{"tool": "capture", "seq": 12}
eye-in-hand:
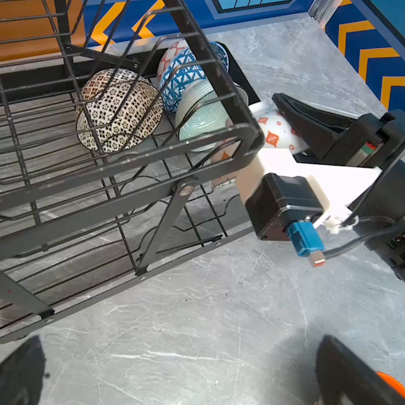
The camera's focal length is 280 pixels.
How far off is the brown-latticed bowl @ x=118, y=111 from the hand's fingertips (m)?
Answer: 0.288
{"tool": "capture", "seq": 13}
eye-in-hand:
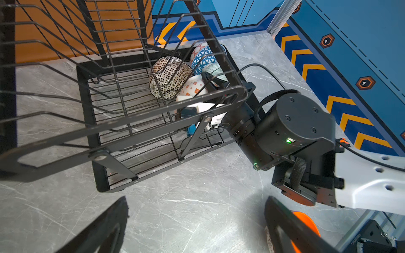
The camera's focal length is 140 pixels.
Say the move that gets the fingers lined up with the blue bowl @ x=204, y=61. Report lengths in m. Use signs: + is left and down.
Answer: -0.024, -0.057
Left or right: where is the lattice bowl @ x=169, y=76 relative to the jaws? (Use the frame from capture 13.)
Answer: left
